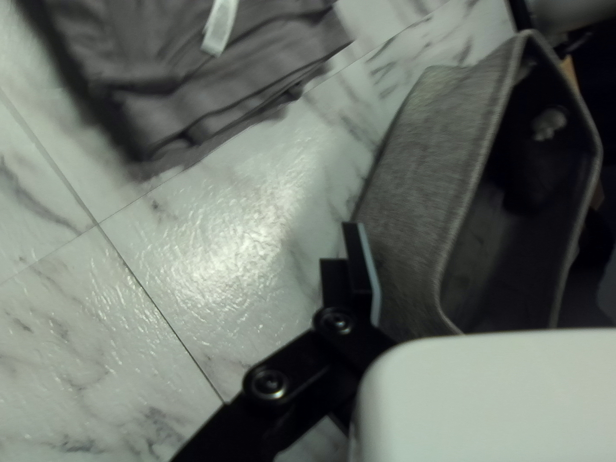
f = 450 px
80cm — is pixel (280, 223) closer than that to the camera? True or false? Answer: True
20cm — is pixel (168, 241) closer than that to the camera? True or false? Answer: False
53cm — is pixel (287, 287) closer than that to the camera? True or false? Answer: True
